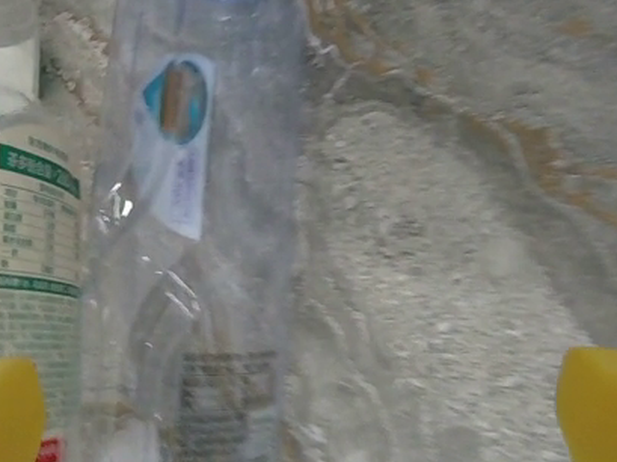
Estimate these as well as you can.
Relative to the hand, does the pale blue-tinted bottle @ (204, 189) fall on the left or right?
left

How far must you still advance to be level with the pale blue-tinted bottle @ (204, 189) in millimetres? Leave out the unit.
65

